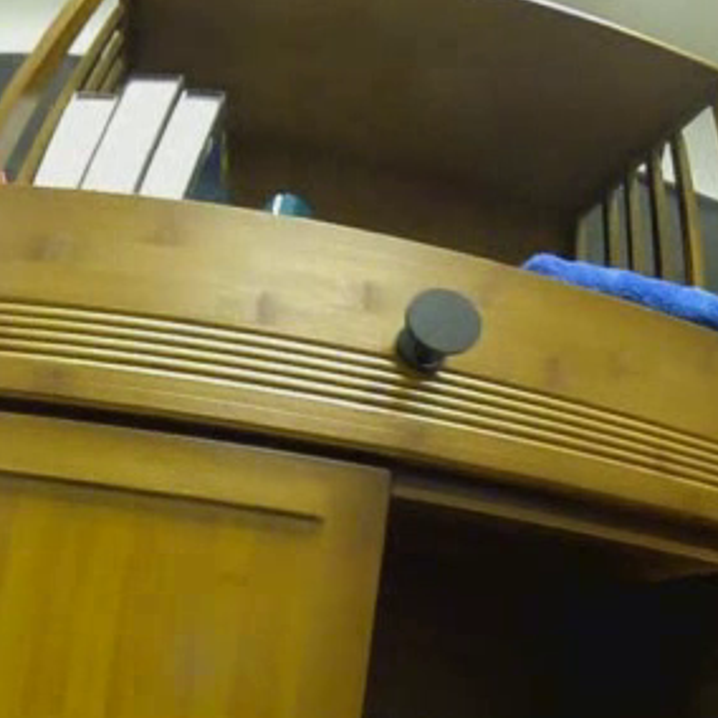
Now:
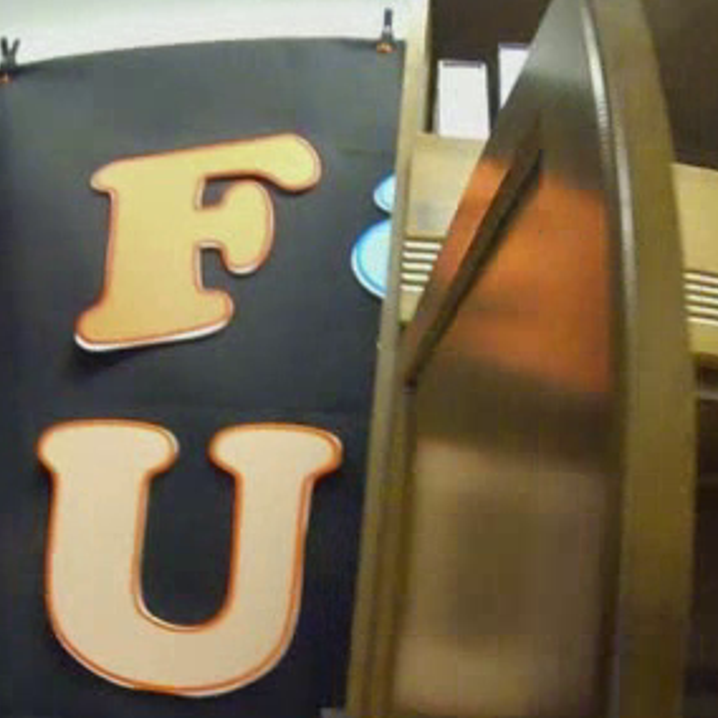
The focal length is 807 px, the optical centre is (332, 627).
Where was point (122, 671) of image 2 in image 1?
out of view
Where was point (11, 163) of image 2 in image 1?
out of view
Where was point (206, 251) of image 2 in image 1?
out of view
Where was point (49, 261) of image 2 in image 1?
out of view
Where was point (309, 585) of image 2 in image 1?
out of view
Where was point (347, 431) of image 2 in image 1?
out of view
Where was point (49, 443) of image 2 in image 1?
out of view
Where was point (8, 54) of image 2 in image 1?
out of view
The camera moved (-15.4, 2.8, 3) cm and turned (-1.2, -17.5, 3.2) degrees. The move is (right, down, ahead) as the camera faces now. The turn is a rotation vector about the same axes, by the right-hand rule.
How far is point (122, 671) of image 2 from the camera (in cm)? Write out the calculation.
Same point in image 1: out of view, so can't triangulate
Depth by eye ≈ 81.2 cm
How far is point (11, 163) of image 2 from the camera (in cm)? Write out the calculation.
Same point in image 1: out of view, so can't triangulate
Depth by eye ≈ 82.1 cm
